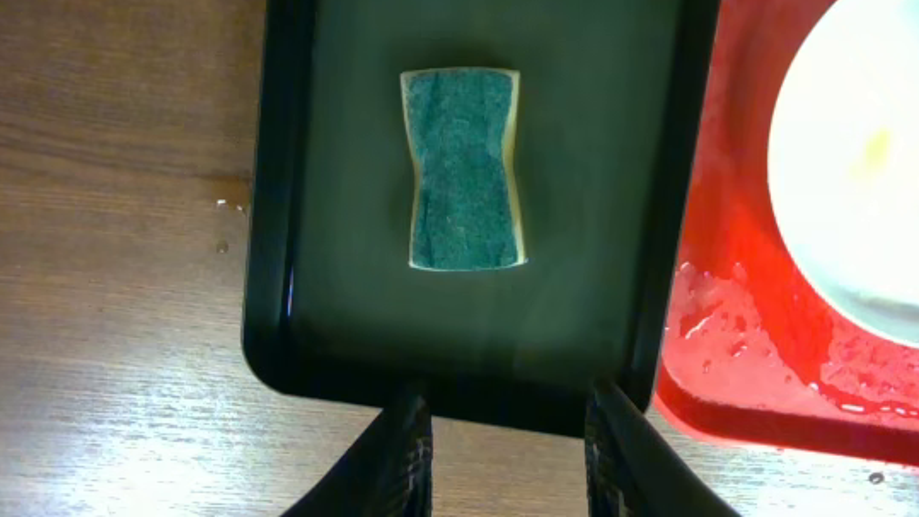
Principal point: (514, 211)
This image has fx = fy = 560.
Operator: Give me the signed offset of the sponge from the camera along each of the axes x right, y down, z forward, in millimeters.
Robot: [-23, -20, 248]
